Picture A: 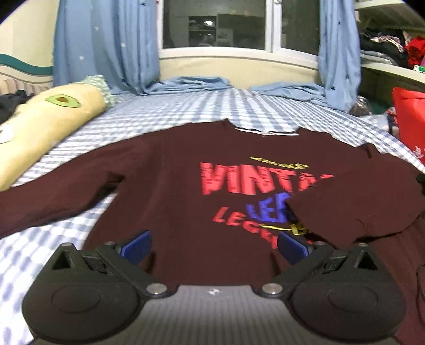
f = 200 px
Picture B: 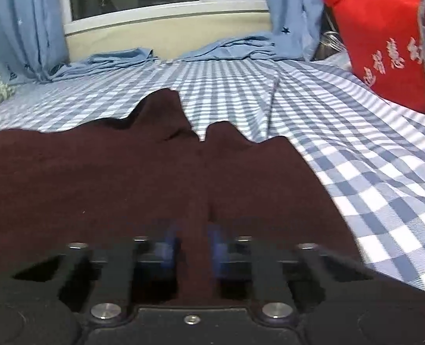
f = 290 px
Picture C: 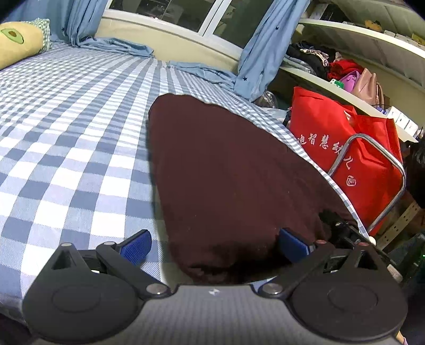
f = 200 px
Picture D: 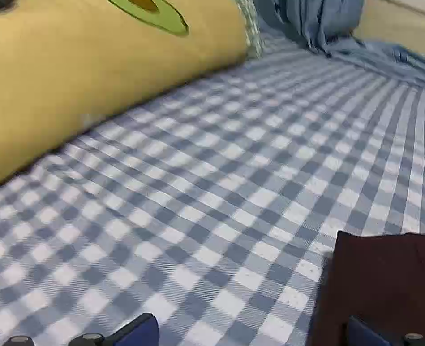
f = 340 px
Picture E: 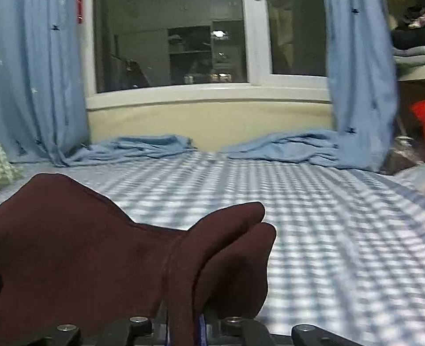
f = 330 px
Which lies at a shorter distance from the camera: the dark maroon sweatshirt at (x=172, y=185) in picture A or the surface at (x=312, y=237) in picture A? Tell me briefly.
Going with the surface at (x=312, y=237) in picture A.

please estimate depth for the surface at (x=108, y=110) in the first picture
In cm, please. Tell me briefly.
Depth: 78.6 cm.

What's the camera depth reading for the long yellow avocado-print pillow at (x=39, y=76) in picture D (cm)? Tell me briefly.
27.5 cm from the camera.

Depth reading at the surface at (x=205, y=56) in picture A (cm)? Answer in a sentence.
The depth is 114.3 cm.

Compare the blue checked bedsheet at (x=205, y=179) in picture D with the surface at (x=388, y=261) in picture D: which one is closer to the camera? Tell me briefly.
Closer: the surface at (x=388, y=261) in picture D

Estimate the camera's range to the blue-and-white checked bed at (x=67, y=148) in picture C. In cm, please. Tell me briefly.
Estimated at 20.4 cm.

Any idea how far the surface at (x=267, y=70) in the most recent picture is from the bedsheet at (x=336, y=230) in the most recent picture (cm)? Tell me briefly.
approx 110.9 cm

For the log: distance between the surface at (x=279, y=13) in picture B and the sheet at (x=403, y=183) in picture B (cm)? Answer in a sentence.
The distance is about 114.1 cm.

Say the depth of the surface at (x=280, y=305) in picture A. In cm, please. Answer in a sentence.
I'd say 5.0 cm.

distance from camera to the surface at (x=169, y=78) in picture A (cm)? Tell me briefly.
Estimated at 121.3 cm.

